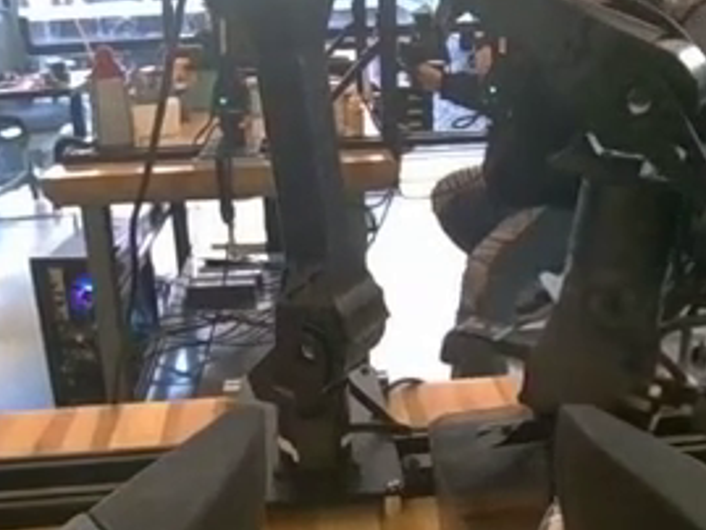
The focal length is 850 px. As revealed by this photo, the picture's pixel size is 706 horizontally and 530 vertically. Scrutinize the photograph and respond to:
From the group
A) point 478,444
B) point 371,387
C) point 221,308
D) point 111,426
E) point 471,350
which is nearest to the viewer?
point 471,350

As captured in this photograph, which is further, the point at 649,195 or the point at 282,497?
the point at 282,497

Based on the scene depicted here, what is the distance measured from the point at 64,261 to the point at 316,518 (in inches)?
78.71

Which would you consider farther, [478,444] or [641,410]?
[478,444]

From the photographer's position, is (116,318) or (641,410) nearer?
(641,410)

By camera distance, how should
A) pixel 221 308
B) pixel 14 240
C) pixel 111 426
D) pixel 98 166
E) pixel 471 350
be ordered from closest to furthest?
pixel 471 350 < pixel 111 426 < pixel 98 166 < pixel 221 308 < pixel 14 240

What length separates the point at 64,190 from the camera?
1.835 metres

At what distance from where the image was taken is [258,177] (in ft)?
5.990

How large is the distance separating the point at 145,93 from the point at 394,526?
5.491 feet

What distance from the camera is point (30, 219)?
467.3 centimetres

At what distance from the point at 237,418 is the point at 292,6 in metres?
0.461

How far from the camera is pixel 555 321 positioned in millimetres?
495

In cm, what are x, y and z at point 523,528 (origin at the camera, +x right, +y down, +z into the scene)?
(10.9, 16.8, 53.8)

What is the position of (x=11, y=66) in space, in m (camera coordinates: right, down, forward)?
(-1.681, -0.975, 4.188)

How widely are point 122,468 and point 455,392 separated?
30.6 centimetres

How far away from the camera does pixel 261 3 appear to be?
1.718ft

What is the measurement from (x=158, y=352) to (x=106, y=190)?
2.601 ft

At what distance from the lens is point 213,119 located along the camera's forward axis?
2050mm

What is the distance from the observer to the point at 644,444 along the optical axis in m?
0.092

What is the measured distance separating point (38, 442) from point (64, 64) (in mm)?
3811

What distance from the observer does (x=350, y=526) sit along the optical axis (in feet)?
2.009

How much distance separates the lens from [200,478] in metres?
0.081

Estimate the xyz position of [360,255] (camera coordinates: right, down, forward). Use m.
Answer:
(0.006, -0.006, 0.605)
